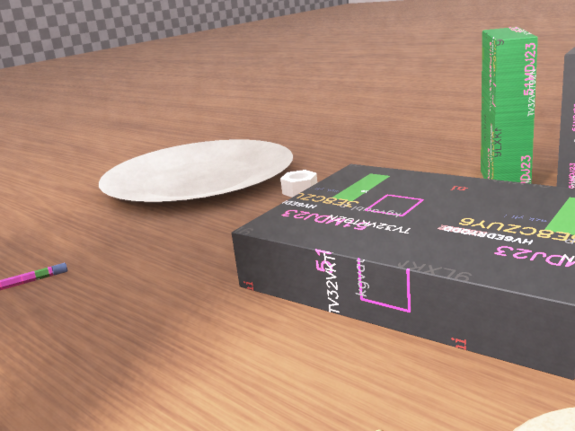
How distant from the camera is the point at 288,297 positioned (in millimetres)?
507

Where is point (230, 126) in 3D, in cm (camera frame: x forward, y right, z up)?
(112.0, -10.4, 16.3)

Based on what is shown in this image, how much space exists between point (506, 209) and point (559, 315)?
0.485 feet

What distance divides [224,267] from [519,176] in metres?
0.327

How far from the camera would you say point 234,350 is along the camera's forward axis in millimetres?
450

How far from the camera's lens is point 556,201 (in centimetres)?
50.6

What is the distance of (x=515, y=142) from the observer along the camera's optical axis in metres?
0.639

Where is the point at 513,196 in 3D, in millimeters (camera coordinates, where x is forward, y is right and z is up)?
(527, 194, 17)

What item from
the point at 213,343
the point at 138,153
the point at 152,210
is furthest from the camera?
the point at 138,153

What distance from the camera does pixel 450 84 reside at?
4.115 ft

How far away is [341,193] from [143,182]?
1.191 ft

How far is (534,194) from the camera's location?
52.6cm

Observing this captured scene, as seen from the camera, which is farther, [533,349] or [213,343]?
[213,343]

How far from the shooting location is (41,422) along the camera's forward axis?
1.304ft

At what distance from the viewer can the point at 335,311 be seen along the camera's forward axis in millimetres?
481

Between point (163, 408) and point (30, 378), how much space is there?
11.6cm

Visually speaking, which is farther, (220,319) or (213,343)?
(220,319)
